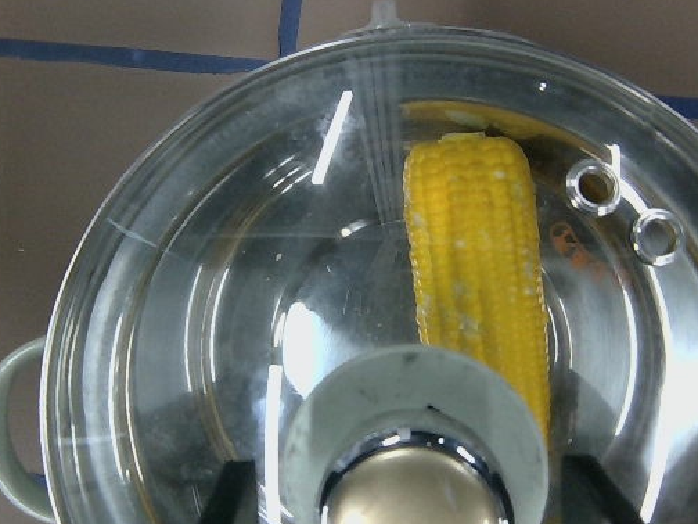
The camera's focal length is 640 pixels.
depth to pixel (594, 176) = 22 cm
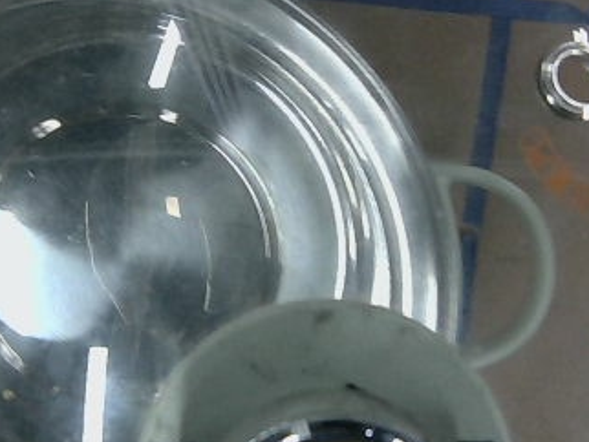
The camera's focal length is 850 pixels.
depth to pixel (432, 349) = 16 cm
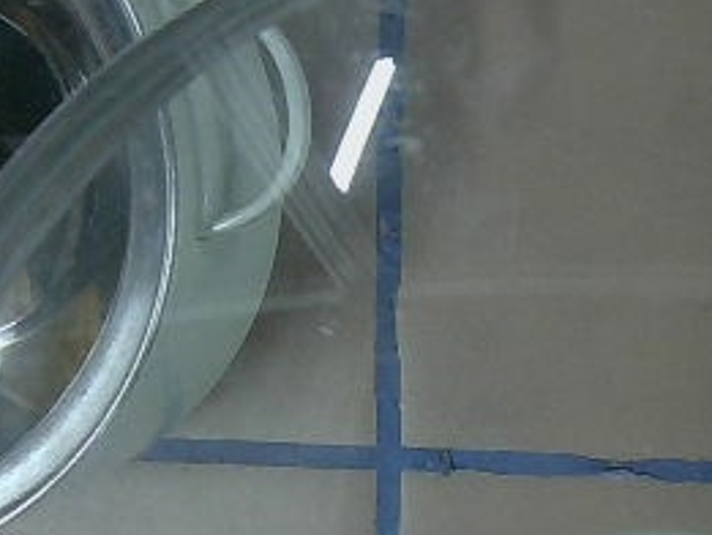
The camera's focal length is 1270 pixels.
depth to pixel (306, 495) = 52 cm
